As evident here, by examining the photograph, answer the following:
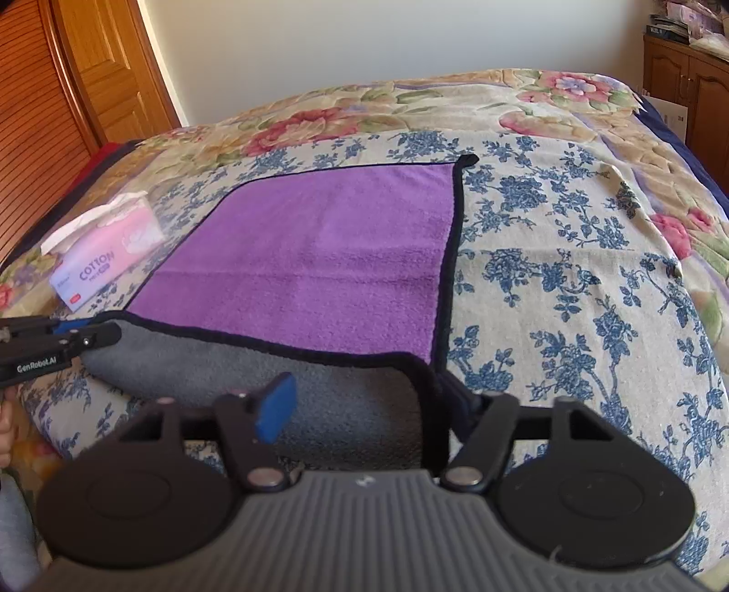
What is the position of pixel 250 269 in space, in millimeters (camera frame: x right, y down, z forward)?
(-91, -23, 256)

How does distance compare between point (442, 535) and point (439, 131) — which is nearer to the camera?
point (442, 535)

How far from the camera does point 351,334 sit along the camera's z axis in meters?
0.19

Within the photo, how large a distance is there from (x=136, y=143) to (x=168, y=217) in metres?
0.69

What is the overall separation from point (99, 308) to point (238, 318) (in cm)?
21.1

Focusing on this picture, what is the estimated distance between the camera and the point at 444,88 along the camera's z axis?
61.6cm

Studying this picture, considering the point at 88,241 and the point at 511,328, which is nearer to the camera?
the point at 511,328

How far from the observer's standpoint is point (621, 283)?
18.0 cm

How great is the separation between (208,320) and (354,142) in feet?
1.03

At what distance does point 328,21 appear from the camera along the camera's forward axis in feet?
3.68

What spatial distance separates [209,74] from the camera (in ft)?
4.49

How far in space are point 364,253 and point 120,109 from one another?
1765mm

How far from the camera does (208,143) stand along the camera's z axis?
0.71 meters

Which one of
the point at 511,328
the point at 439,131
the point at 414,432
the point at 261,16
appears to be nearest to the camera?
the point at 414,432

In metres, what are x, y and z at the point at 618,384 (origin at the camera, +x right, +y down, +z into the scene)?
(0.132, 0.045, 0.136)

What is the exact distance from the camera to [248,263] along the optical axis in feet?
0.86

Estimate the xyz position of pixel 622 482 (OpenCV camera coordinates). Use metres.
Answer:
(0.049, 0.035, 0.043)

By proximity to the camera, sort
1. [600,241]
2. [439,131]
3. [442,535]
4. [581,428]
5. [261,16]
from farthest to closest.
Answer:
[261,16] → [439,131] → [600,241] → [581,428] → [442,535]

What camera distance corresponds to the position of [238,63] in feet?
4.32

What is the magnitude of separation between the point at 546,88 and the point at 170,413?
2.699 feet

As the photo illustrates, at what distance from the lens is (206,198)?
413mm

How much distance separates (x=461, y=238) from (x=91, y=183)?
0.92 m

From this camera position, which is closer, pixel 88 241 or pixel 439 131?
pixel 88 241
